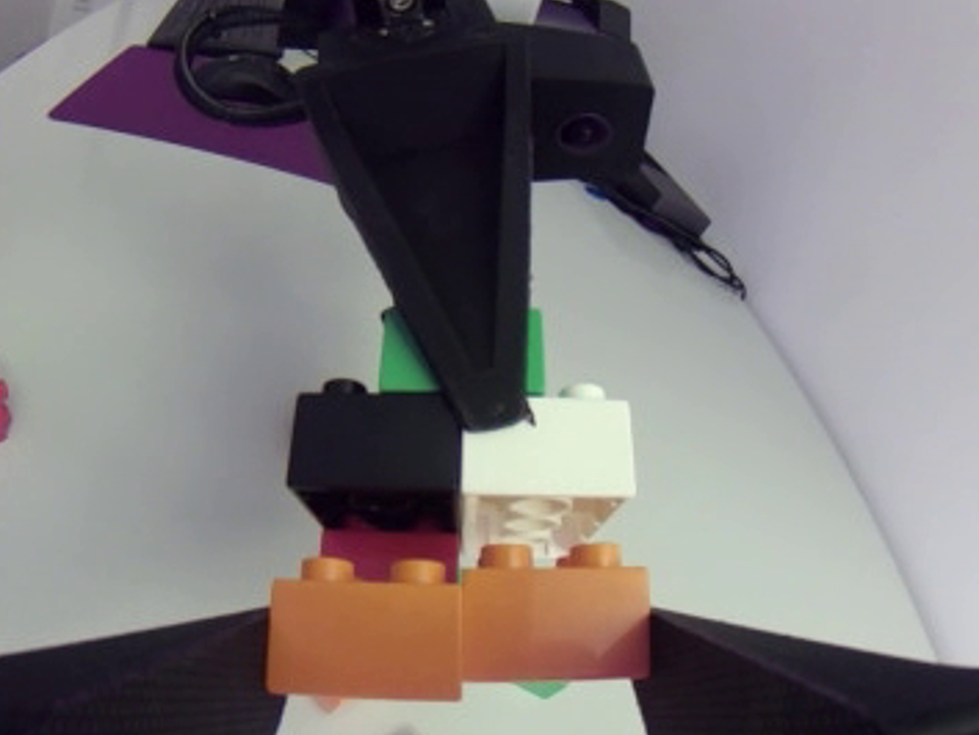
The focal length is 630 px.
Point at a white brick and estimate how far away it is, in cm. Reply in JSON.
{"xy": [548, 468], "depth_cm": 11.2}
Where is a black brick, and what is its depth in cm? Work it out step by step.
Location: (374, 449)
Endpoints: (290, 452), (461, 459)
Size in the image = √((461 - 290)² + (459 - 452)²) = 171 px
True size ≈ 3.2 cm
Distance = focal length · true size / size in the image = 630 · 3.2 / 171 = 11.8 cm
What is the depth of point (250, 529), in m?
0.266
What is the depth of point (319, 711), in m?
0.229
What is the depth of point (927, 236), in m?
0.587
